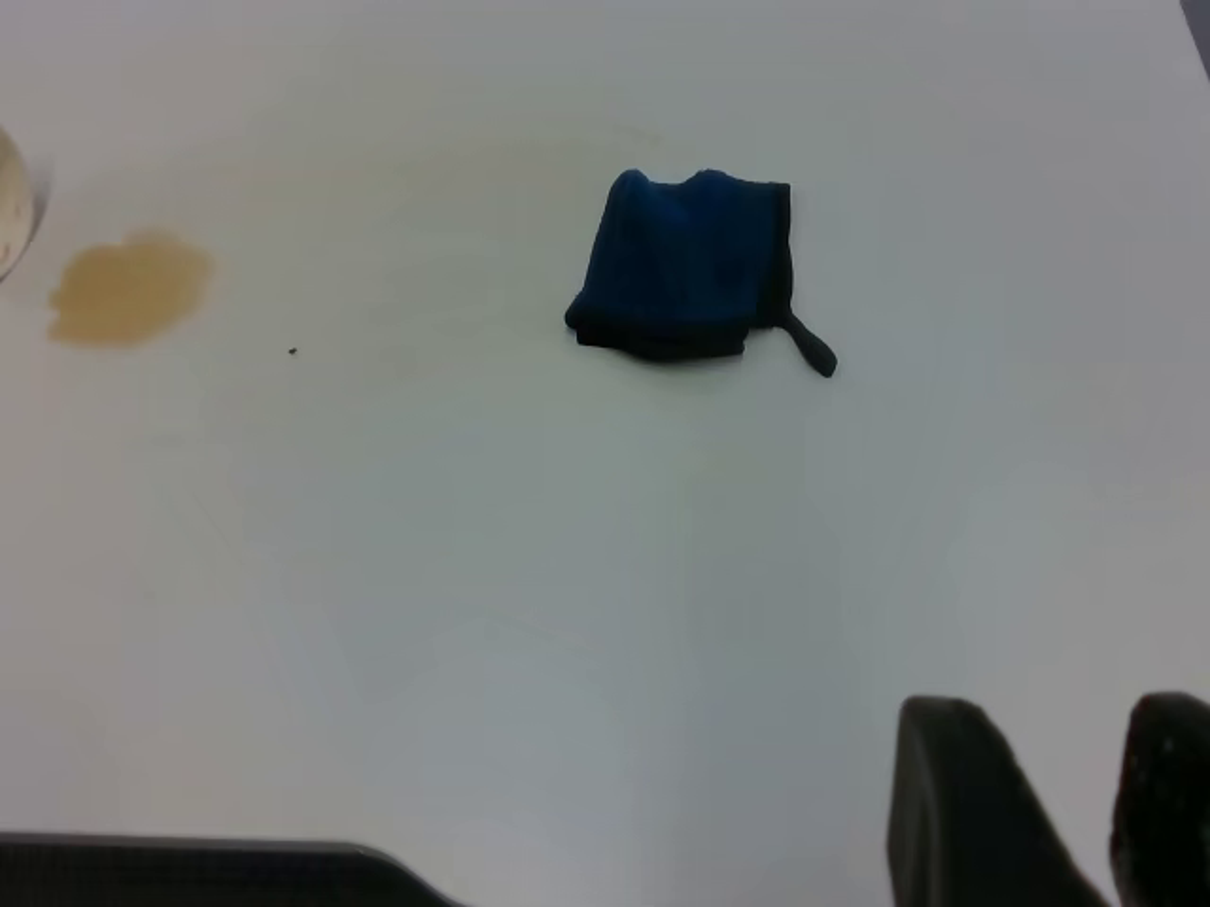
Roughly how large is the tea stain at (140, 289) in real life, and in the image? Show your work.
Actual size: about 7.7 cm
Edge pixels: (57, 289), (205, 289)
Apparent size = 205 - 57 = 148 px
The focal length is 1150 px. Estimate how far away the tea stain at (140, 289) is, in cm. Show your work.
Distance = focal length * actual size / apparent size = 1150 * 7.7 / 148 = 59.8 cm
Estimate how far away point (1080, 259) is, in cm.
61.9
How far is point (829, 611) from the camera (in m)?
0.509
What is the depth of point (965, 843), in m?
0.092
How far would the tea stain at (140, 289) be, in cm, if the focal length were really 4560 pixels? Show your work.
Distance = focal length * actual size / apparent size = 4560 * 7.7 / 148 = 237.2 cm
